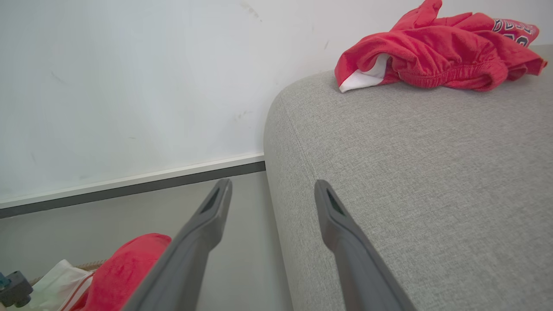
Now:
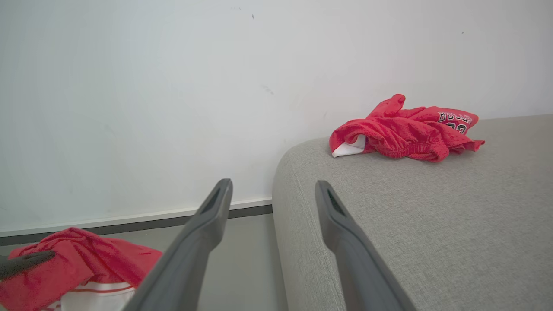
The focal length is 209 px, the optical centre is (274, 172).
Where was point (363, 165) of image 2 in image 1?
[384, 99]
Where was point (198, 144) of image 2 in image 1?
[169, 92]
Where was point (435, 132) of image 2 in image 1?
[489, 46]
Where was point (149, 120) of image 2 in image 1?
[102, 61]
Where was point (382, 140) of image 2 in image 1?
[413, 60]
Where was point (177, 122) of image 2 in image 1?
[138, 63]
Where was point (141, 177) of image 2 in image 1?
[109, 137]
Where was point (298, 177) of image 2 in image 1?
[294, 122]
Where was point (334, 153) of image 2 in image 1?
[342, 87]
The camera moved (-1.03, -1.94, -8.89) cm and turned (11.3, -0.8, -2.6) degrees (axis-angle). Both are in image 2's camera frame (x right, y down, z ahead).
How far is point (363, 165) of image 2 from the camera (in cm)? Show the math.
In image 1: (384, 99)
Lens distortion: small
Without the rotation = (384, 99) rotated by (-11.3, 0.8, 2.6) degrees = (385, 147)
Shift in x = 385 - 363 = 22 px
Pixels from centre = 385 - 274 = 111 px
Depth = (focal length * move right - pixels from centre * move ahead) / shift = (209 * (-1.03) - 111 * (-8.89)) / 22 = (-215.27 - (-986.79)) / 22 = 771.52 / 22 = 35.1 cm
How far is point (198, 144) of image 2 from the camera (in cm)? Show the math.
In image 1: (169, 92)
Lens distortion: small
Without the rotation = (169, 92) rotated by (-11.3, 0.8, 2.6) degrees = (181, 133)
Shift in x = 181 - 198 = -17 px
Pixels from centre = 181 - 274 = -93 px
Depth = (focal length * move right - pixels from centre * move ahead) / shift = (209 * (-1.03) - (-93) * (-8.89)) / (-17) = (-215.27 - 826.77) / (-17) = -1042.04 / (-17) = 61.3 cm
